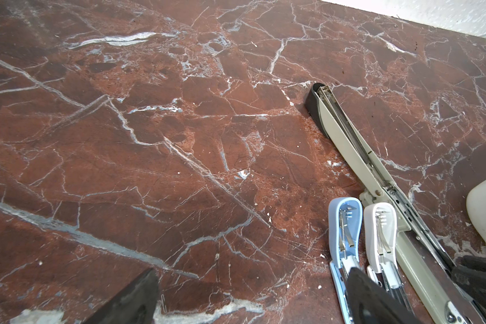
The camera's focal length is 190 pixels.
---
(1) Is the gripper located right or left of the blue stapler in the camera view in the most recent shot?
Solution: left
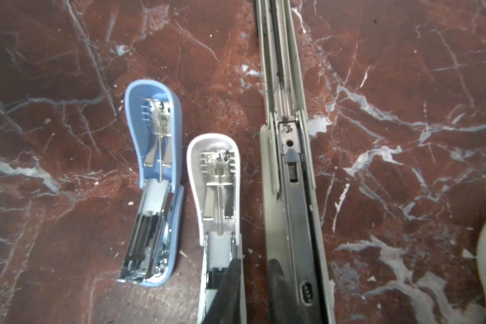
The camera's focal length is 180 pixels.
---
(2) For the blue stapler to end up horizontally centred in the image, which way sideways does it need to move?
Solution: right
